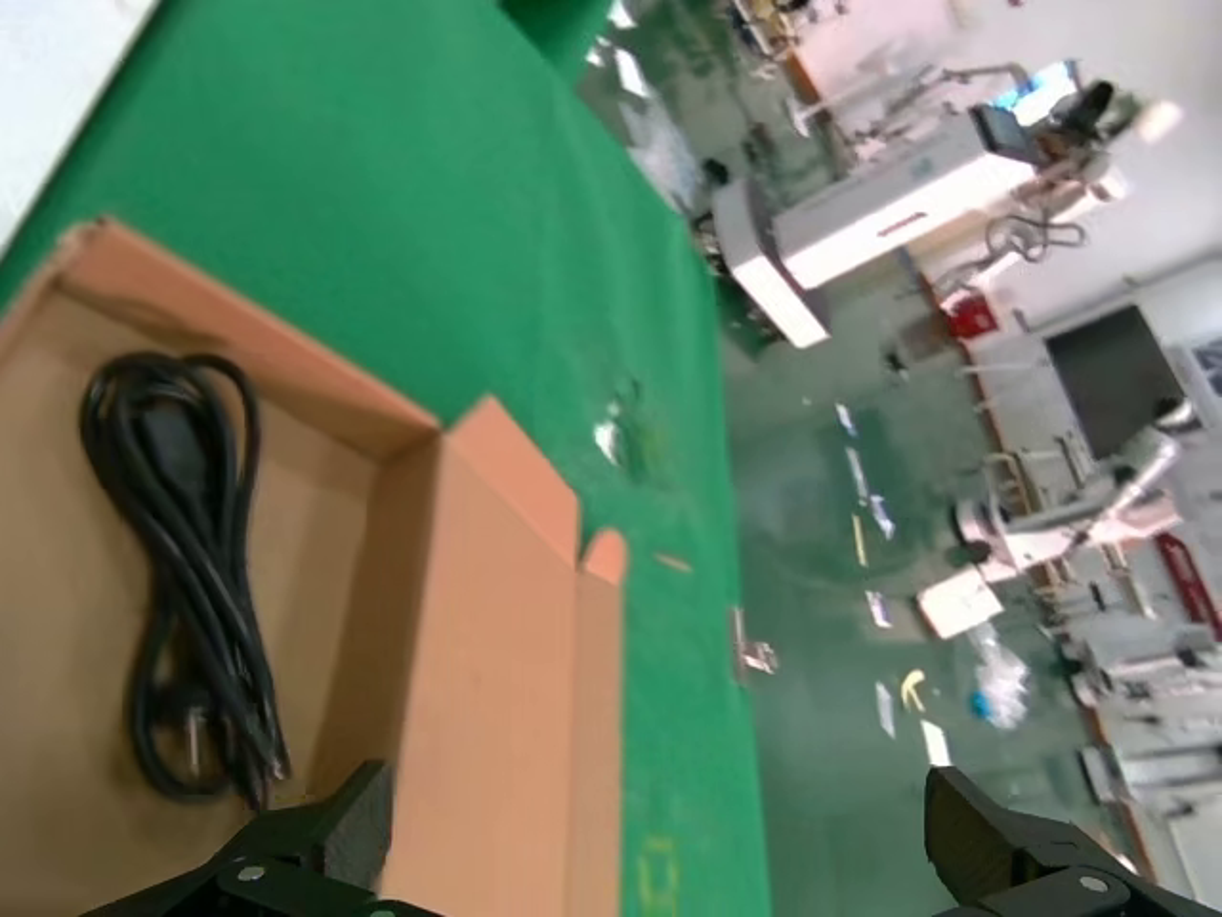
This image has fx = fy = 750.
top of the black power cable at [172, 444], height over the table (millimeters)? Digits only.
51
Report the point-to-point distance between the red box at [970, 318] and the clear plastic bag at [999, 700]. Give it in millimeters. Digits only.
4212
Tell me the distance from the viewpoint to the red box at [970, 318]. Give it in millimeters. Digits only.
7352
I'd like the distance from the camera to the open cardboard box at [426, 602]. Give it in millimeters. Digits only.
355
